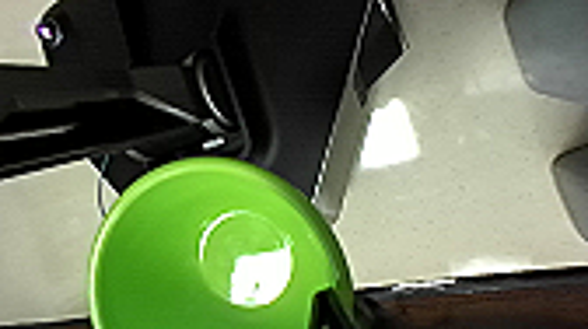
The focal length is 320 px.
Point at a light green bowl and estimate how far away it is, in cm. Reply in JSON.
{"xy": [222, 250], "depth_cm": 19.6}
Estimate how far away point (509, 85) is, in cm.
64.0
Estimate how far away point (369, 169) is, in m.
0.771
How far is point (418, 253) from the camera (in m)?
0.780
